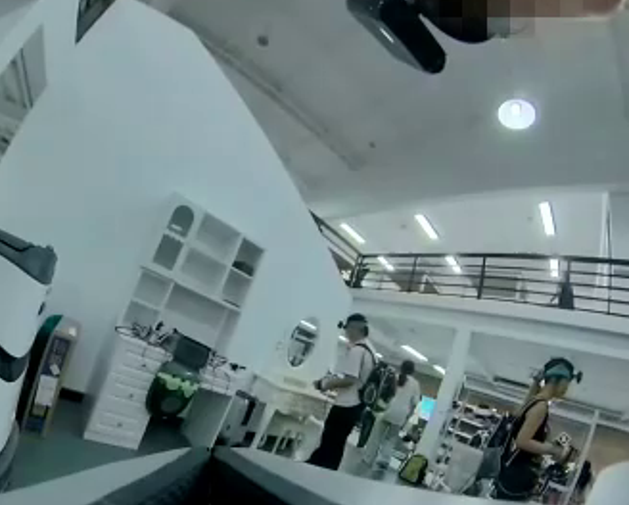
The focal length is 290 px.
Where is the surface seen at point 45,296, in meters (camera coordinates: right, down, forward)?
(-0.976, 0.130, 0.746)

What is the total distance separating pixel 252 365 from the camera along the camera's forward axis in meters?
2.67

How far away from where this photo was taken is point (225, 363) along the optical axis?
212.4cm

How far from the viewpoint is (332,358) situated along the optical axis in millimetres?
3593

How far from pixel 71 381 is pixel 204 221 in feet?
5.54

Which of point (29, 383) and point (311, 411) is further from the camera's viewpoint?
point (311, 411)

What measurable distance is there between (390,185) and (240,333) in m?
5.71

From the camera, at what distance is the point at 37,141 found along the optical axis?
4.784 feet

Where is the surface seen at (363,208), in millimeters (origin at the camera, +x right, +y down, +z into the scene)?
(1185, -1060, 7370)

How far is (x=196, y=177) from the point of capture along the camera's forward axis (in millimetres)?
2351

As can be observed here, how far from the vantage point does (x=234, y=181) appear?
2.63 metres

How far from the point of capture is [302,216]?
10.594 ft

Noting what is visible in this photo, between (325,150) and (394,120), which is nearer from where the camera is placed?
(394,120)

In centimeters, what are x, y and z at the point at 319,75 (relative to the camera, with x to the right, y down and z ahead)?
(27.0, -339.2, 550.1)

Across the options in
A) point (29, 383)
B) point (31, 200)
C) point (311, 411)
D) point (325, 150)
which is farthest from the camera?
point (325, 150)

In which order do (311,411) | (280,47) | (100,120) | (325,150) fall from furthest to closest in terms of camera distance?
1. (325,150)
2. (280,47)
3. (311,411)
4. (100,120)

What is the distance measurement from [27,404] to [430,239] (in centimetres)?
827.0

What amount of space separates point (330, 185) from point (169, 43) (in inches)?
230.03

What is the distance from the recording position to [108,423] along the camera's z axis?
4.114 feet

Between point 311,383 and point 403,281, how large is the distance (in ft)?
11.90

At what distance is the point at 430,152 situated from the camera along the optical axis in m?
6.53

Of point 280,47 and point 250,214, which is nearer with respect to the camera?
point 250,214

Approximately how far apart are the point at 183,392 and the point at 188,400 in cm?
9.3
